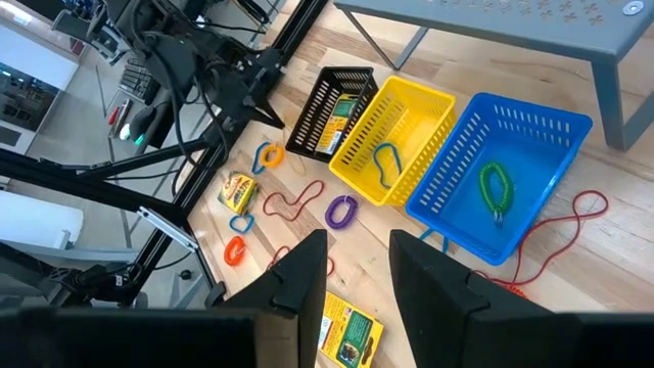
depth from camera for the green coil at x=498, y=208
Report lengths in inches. 13.7 inches
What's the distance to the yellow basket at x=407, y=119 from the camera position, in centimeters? 47.5 centimeters
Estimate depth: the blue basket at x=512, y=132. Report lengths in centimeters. 36.8 centimeters
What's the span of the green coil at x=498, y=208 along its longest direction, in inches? 2.2 inches
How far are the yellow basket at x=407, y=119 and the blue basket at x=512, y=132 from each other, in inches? 5.7 inches
